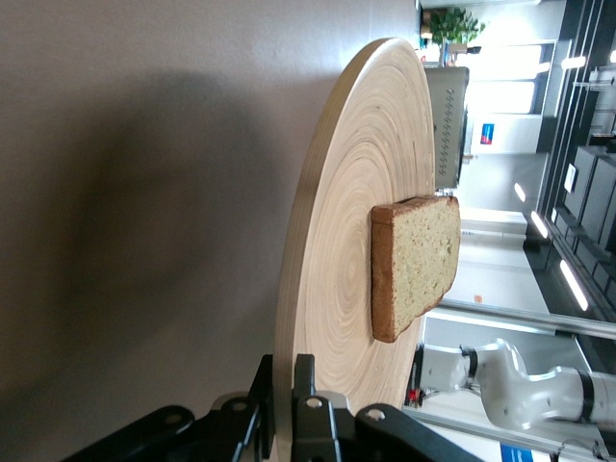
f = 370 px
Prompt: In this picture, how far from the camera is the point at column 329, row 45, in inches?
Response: ~18.3 inches

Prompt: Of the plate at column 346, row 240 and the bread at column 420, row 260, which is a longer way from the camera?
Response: the bread

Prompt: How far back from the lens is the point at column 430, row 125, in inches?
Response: ~12.0 inches

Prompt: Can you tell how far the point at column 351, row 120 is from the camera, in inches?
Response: ~8.3 inches

